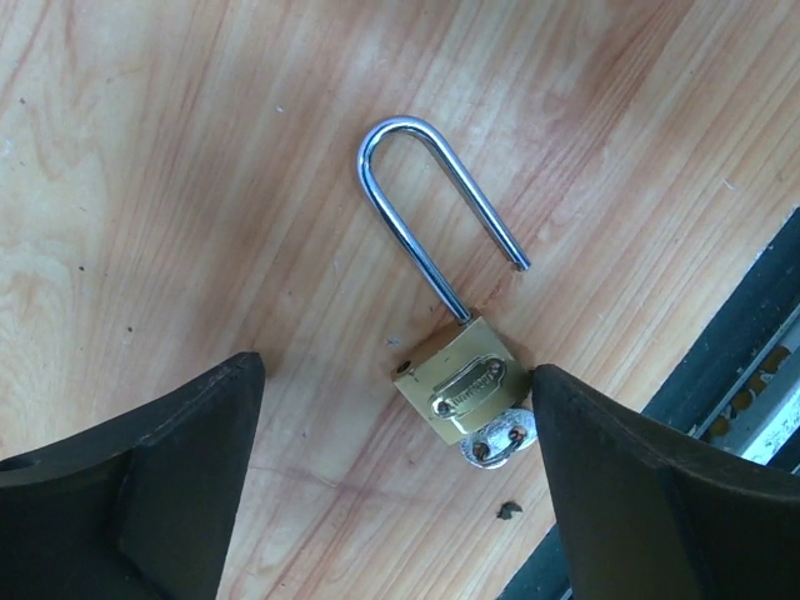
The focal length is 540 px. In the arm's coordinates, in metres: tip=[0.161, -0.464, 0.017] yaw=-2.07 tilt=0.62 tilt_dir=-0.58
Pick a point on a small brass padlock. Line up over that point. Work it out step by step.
Small brass padlock: pixel (456, 381)
Where the gripper would land: (395, 372)
Error right in the picture ≈ 0.017 m
Error up in the picture ≈ -0.001 m
Picture right, in the arm's axes = (cos(yaw), sin(yaw)) = (cos(-2.07), sin(-2.07)) = (-0.479, -0.878)
Picture up, in the arm's axes = (-sin(yaw), cos(yaw)) = (0.878, -0.479)
Move = error right × picture right + error up × picture up = 0.017 × (-0.479, -0.878) + (-0.001) × (0.878, -0.479) = (-0.009, -0.014) m
New position = tip + move = (0.161, -0.464) + (-0.009, -0.014) = (0.152, -0.478) m
Distance to move = √((-0.009)² + (-0.014)²) = 0.017 m
Already lined up (within 0.02 m)? 0.017 < 0.02, so yes
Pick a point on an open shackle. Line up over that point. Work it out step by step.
Open shackle: pixel (424, 188)
Where the gripper would land: (395, 372)
Error right in the picture ≈ 0.007 m
Error up in the picture ≈ 0.050 m
Picture right, in the arm's axes = (cos(yaw), sin(yaw)) = (cos(-2.07), sin(-2.07)) = (-0.479, -0.878)
Picture up, in the arm's axes = (-sin(yaw), cos(yaw)) = (0.878, -0.479)
Move = error right × picture right + error up × picture up = 0.007 × (-0.479, -0.878) + 0.050 × (0.878, -0.479) = (0.041, -0.030) m
New position = tip + move = (0.161, -0.464) + (0.041, -0.030) = (0.202, -0.494) m
Distance to move = √(0.041² + (-0.030)²) = 0.051 m
Already lined up (within 0.02 m)? 0.051 ≥ 0.02, so no
